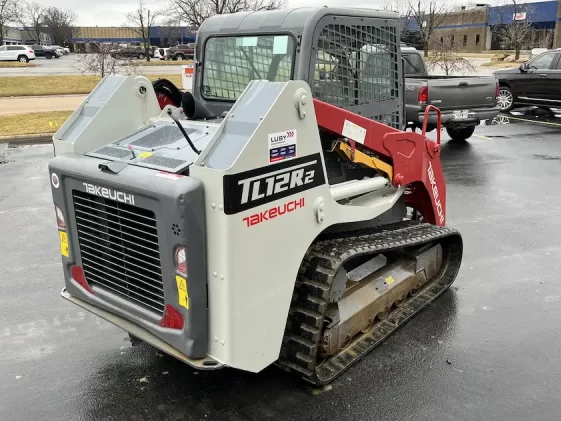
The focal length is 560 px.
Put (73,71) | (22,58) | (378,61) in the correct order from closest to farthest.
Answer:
(378,61) < (73,71) < (22,58)

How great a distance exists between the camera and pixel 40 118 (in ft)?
50.0

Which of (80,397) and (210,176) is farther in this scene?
(80,397)

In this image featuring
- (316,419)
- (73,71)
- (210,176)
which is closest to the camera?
(210,176)

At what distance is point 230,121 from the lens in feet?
9.74

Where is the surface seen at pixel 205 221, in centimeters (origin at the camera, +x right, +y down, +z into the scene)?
(-39, 6, 291)

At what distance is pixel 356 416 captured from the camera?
3424 millimetres

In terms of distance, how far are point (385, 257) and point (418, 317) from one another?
0.60m

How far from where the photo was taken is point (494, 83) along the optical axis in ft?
37.6

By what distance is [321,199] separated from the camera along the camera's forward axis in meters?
3.41

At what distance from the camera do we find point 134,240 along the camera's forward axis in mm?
3285

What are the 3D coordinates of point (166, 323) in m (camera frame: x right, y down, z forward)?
(-0.65, 0.65, 3.22)

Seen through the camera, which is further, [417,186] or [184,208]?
[417,186]

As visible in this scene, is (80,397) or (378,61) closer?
(80,397)

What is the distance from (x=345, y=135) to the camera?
372 centimetres

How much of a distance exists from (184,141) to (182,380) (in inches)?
62.6

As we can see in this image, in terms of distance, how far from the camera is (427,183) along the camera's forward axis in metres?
4.76

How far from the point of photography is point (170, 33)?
68.9 metres

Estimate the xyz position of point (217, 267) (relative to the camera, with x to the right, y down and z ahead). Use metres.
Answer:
(-0.33, 0.30, 2.95)

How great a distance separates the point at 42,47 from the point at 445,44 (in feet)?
148

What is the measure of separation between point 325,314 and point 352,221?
65cm

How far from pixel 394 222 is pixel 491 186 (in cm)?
466

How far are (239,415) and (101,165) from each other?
170 cm
